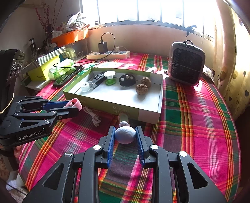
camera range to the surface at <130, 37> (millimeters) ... 505
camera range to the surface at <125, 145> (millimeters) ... 153
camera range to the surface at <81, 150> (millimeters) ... 147
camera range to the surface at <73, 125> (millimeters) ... 185
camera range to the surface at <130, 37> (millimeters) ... 504
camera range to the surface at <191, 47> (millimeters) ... 186
